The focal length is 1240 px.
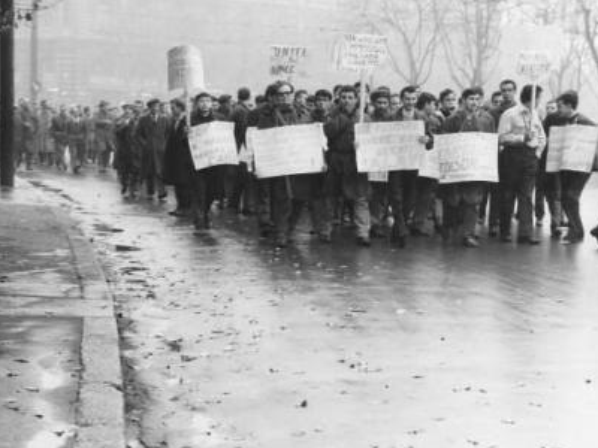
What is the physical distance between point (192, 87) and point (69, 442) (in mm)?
11520

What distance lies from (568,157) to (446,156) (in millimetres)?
1885

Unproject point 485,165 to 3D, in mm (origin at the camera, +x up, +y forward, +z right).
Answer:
(671, 14148, 2118)

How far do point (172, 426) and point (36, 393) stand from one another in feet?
2.53

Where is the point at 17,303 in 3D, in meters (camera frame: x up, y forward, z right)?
(-0.57, 8.73, -2.00)

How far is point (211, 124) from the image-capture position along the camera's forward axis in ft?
50.8

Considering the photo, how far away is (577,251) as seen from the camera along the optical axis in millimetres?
13950

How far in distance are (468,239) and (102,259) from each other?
14.0 ft

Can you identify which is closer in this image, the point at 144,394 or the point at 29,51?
the point at 144,394

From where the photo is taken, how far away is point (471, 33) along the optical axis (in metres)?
50.4

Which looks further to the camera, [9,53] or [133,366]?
[9,53]

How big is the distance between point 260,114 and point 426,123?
2182 mm

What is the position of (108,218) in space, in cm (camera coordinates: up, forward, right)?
(7, 1743, -269)

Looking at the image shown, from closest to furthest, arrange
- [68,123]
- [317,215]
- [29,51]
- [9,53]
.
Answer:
[317,215]
[9,53]
[68,123]
[29,51]

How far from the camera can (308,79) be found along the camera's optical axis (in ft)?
235

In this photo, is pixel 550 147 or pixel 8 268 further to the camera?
pixel 550 147

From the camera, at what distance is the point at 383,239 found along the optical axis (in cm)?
1475

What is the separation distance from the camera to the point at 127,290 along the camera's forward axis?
33.4 feet

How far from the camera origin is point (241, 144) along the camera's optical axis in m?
17.8

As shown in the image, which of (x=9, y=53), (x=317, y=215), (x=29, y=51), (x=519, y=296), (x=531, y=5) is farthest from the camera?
(x=29, y=51)

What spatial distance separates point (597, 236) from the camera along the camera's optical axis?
14.2 m

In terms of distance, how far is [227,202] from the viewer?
801 inches

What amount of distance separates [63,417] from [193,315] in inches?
129
